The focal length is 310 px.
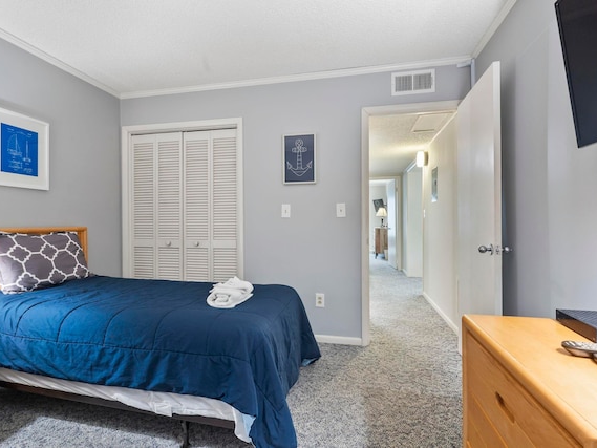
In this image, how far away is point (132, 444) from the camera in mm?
1531

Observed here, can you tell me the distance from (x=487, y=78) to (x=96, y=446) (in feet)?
10.0

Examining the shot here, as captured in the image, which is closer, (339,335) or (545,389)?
(545,389)

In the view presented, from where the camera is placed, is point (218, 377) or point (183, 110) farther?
point (183, 110)

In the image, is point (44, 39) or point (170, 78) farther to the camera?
point (170, 78)

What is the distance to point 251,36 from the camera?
2.29 m

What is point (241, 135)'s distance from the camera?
9.86 ft

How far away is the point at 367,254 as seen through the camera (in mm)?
2786

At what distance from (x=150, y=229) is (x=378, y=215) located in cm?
849

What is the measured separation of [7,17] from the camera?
2029 mm

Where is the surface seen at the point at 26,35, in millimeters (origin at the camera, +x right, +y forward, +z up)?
(-2016, 2229, 1399)

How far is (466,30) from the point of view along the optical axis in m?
2.30

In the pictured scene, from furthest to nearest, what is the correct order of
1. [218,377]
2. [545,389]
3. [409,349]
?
[409,349] → [218,377] → [545,389]

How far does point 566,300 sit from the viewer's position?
1.46m

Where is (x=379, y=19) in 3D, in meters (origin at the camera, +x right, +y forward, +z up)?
(0.55, 2.13, 1.40)

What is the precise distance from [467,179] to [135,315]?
2.42 m

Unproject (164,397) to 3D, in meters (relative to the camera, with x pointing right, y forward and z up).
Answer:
(-0.67, 1.51, -0.86)

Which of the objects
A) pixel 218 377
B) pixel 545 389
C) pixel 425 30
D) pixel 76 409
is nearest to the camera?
pixel 545 389

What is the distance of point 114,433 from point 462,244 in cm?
264

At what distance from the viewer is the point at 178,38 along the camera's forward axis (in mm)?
2296

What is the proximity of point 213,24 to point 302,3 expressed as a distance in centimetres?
65

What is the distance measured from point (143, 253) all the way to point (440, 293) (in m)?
3.47

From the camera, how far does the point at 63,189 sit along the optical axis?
268 centimetres
